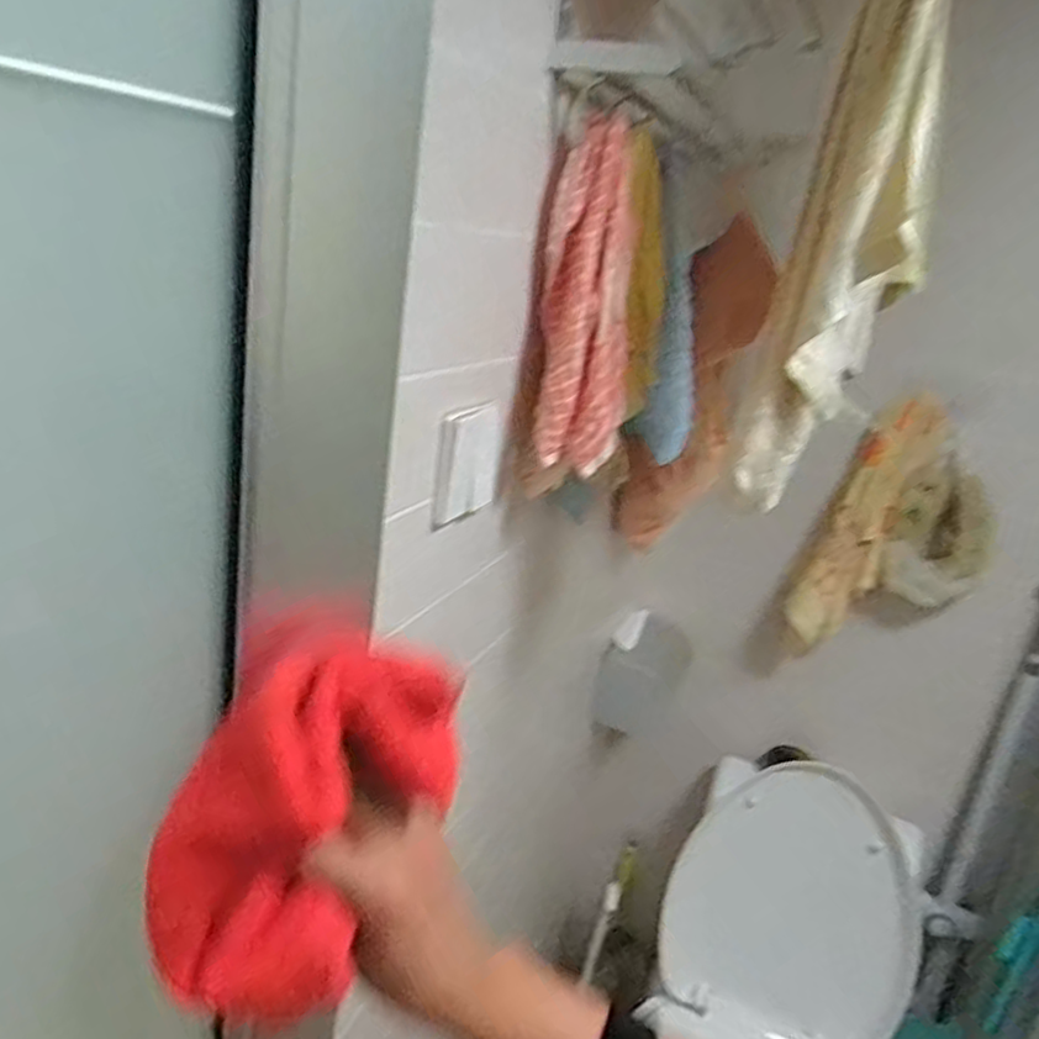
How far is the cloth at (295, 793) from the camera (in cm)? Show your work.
Edge pixels: (399, 647), (198, 1011)
True size ≈ 18.9 cm
Size in the image = √((399 - 198)² + (1011 - 647)²) = 416 px
Focal length ≈ 820 px
Distance = focal length × true size / size in the image = 820 × 18.9 / 416 = 37.3 cm
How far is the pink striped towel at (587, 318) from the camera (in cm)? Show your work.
Edge pixels: (616, 114), (584, 477)
True size ≈ 31.4 cm
Size in the image = √((616 - 584)² + (477 - 114)²) = 364 px
Distance = focal length × true size / size in the image = 820 × 31.4 / 364 = 70.7 cm
